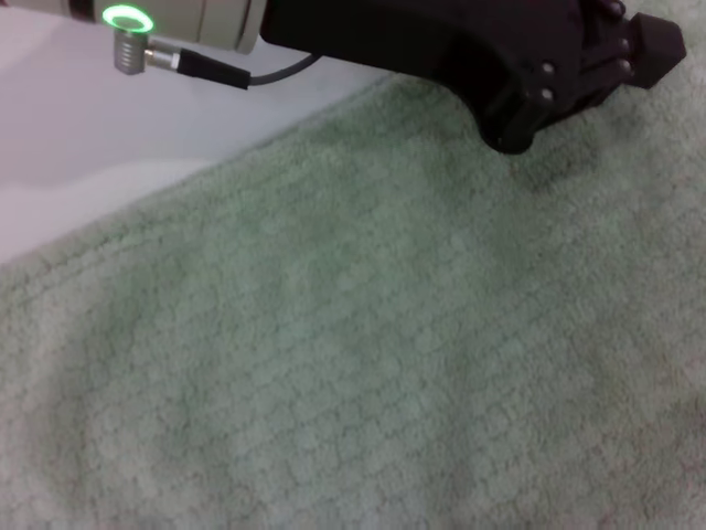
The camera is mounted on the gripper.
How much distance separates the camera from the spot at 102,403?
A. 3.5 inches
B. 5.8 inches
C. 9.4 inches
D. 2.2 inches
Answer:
C
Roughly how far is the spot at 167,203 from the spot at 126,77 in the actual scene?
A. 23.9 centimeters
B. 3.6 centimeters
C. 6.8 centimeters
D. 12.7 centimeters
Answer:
C
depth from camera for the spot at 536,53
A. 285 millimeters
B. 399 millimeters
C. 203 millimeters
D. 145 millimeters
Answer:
C
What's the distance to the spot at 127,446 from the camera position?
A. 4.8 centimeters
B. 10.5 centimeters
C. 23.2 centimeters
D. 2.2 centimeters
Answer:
C
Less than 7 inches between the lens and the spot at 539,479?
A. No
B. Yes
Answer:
A
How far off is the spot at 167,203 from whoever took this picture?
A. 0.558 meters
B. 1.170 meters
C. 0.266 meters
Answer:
C
